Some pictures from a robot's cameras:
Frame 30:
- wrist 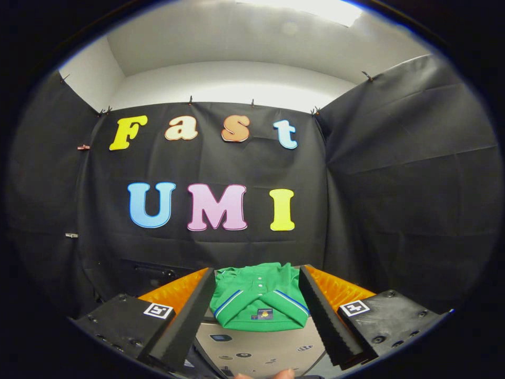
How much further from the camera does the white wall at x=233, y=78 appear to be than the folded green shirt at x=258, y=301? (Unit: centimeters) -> ~110.8 cm
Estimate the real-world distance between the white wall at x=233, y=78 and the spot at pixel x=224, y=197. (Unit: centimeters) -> ~139.3 cm
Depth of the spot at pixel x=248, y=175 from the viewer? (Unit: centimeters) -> ~110.0 cm
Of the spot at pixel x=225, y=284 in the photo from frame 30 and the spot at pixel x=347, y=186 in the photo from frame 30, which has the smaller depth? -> The spot at pixel x=225, y=284 in the photo from frame 30
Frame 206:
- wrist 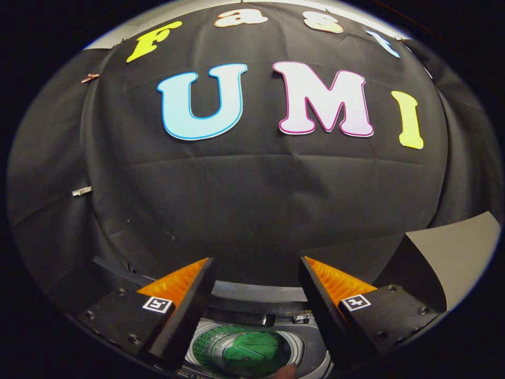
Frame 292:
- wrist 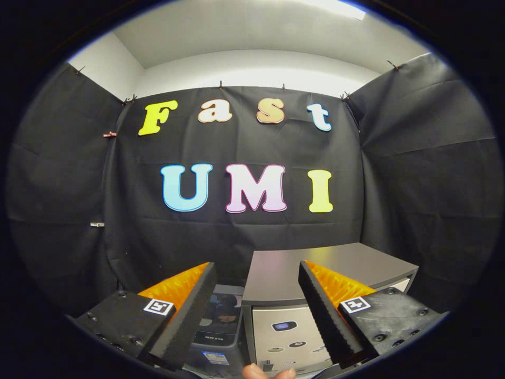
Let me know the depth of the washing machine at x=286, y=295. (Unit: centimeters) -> ~24.6 cm
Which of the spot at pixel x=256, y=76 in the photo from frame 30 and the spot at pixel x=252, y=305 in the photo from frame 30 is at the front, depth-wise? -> The spot at pixel x=252, y=305 in the photo from frame 30
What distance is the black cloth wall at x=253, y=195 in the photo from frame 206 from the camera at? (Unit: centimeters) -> ~56.3 cm
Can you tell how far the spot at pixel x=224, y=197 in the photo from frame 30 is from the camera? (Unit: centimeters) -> ~103.1 cm
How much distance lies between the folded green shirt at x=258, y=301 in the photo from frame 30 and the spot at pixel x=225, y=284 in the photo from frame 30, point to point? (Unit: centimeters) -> ~11.6 cm
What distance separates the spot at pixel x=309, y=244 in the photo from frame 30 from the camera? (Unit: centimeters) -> ~102.0 cm
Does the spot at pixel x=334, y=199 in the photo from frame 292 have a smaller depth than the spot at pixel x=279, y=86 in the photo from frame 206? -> No
